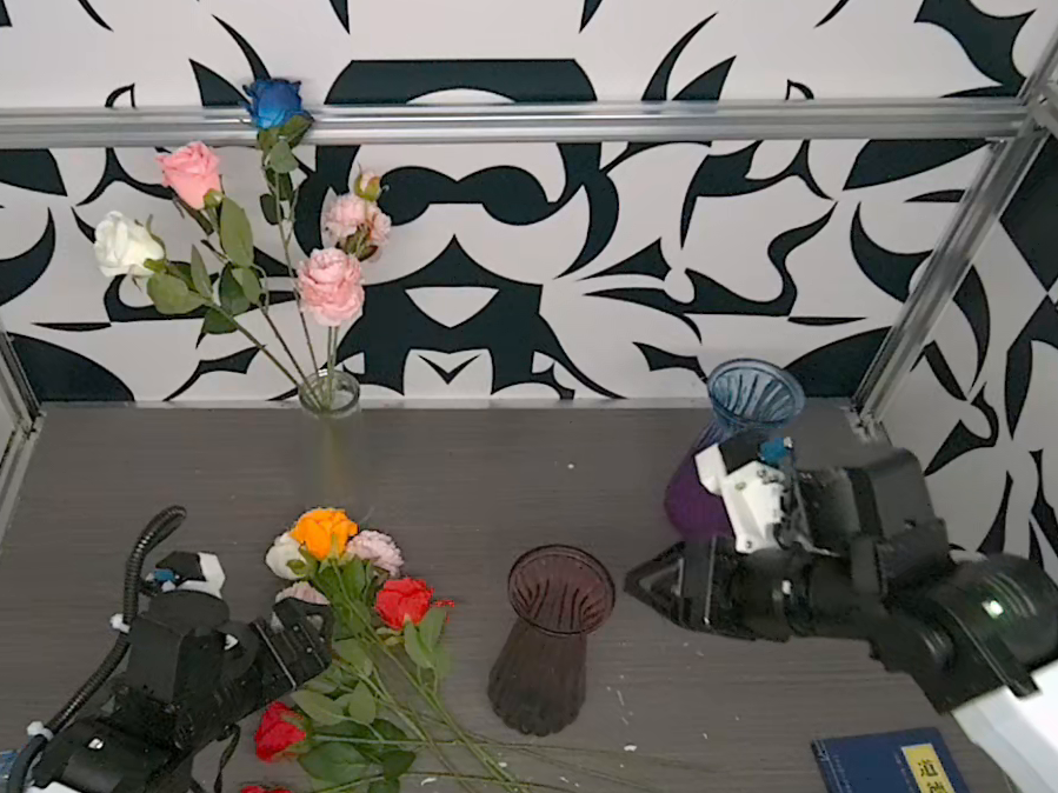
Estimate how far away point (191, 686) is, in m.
0.62
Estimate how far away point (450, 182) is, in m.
1.03
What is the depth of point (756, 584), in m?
0.59
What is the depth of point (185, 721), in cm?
63.4
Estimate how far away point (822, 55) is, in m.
0.92
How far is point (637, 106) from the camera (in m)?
0.96
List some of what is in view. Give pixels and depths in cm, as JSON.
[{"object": "maroon glass vase", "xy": [558, 594], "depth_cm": 84.4}, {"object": "pink rose flower", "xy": [195, 171], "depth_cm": 84.2}, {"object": "white rose flower", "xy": [125, 245], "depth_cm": 76.6}, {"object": "red rose", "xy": [403, 602], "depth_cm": 97.8}, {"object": "blue rose flower", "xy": [278, 106], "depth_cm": 88.2}, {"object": "clear glass vase", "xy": [327, 392], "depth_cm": 99.9}]
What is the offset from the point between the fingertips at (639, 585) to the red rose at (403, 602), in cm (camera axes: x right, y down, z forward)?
-19.0, 4.6, 27.2
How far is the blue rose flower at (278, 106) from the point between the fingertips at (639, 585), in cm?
58.0
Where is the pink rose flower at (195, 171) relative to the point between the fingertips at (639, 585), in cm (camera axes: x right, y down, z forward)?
-38.4, -37.7, 13.6
